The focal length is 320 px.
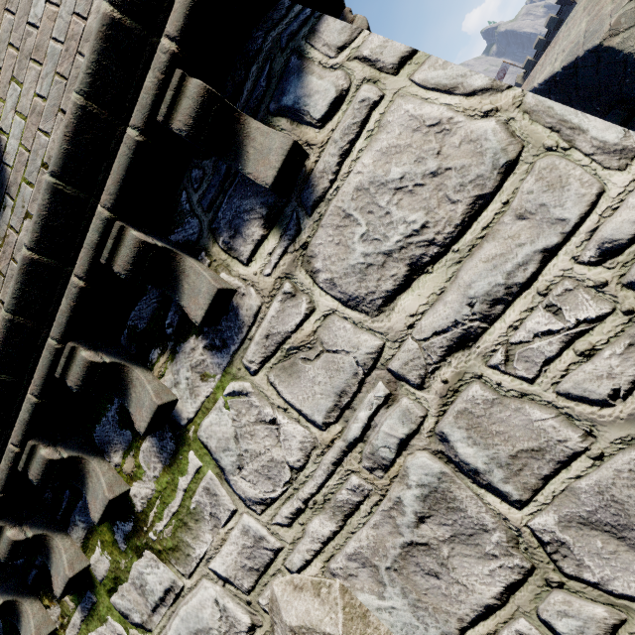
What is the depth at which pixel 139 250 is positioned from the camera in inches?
82.7

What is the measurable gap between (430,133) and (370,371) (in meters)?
1.36

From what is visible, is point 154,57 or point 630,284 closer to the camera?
point 630,284

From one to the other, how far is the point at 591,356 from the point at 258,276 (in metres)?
1.88

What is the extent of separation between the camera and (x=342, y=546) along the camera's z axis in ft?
6.61

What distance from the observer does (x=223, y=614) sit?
239 centimetres

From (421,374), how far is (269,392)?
100 cm

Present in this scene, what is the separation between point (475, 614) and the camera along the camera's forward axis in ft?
5.73

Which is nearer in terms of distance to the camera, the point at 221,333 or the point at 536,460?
the point at 536,460

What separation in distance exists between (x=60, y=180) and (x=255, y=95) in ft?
4.59

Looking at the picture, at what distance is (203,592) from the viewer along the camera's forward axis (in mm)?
2455

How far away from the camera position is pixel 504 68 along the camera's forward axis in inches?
2131

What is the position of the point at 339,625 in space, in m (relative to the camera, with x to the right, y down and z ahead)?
(0.14, 1.87, 1.92)

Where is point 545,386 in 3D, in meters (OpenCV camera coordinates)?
(1.13, 0.34, 1.58)

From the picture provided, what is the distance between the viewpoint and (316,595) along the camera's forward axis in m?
2.04

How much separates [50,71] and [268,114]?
1.50 meters

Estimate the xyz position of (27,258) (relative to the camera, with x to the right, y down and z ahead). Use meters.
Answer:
(-2.03, -0.41, 2.22)

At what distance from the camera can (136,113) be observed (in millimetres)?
1936

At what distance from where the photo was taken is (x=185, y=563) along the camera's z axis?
8.25ft

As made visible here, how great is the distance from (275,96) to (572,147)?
1.69 m

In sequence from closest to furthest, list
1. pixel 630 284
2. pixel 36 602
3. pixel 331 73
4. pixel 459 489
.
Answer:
pixel 630 284 → pixel 459 489 → pixel 331 73 → pixel 36 602

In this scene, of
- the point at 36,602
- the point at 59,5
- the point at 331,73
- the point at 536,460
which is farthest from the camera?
the point at 36,602
